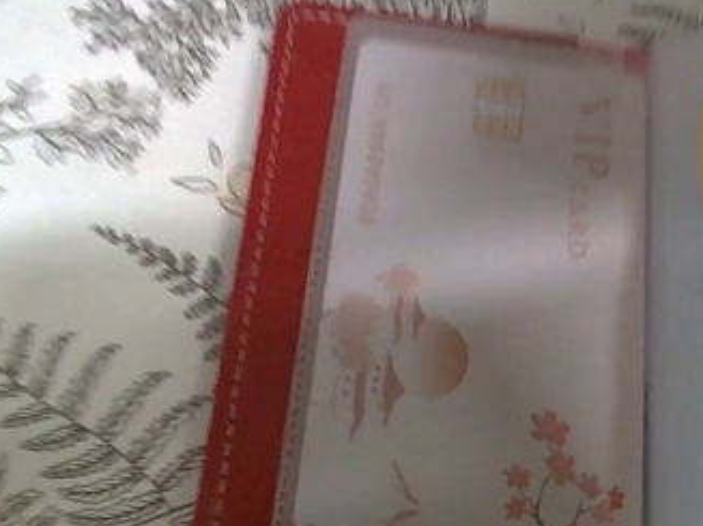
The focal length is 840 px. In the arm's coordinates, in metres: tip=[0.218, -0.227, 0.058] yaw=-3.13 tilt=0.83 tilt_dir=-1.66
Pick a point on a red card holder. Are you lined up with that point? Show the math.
Red card holder: at (244, 374)
Spot straight below the gripper: (364, 493)
Gap right in the picture ≈ -0.020 m
Gap up in the picture ≈ 0.019 m
Picture right, in the arm's axes = (cos(yaw), sin(yaw)) = (cos(-3.13), sin(-3.13)) = (-1.000, -0.012)
Picture up, in the arm's axes = (-sin(yaw), cos(yaw)) = (0.012, -1.000)
Move = gap right × picture right + gap up × picture up = -0.020 × (-1.000, -0.012) + 0.019 × (0.012, -1.000) = (0.020, -0.019) m
New position = tip + move = (0.218, -0.227) + (0.020, -0.019) = (0.238, -0.246) m
Length of the move = √(0.020² + (-0.019)²) = 0.028 m
Lined up (within 0.02 m)? 0.028 ≥ 0.02, so no
